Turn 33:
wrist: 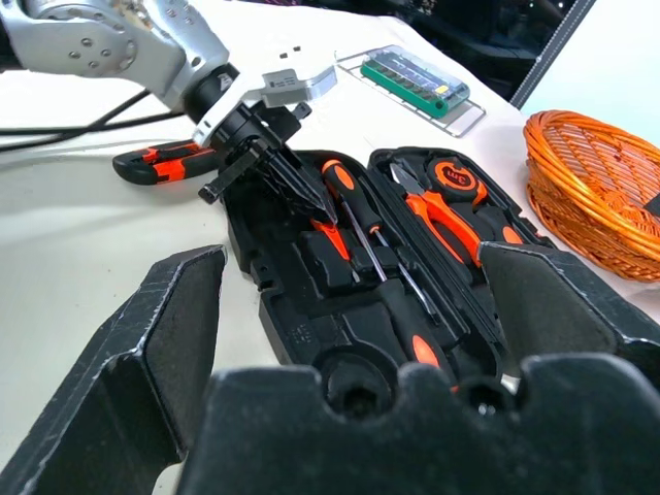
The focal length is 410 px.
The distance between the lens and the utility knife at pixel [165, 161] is 314 mm.
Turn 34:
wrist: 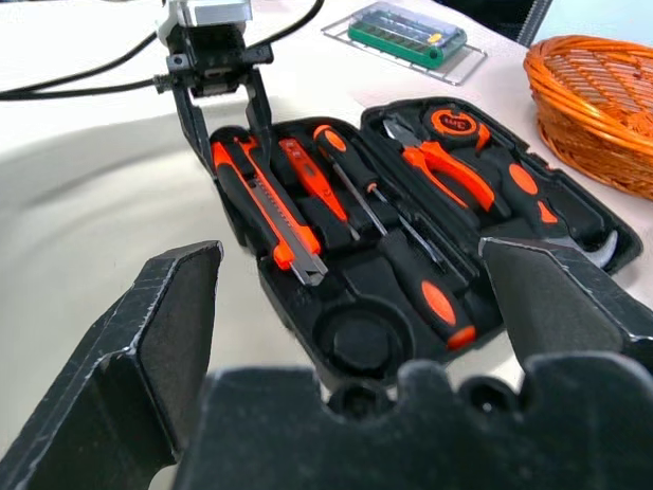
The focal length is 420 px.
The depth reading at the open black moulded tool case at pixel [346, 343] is 239 mm.
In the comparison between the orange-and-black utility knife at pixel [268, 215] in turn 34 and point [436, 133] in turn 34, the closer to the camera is the orange-and-black utility knife at pixel [268, 215] in turn 34.
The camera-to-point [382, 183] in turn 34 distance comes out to 333 mm.
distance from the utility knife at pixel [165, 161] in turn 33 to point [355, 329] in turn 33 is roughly 193 mm
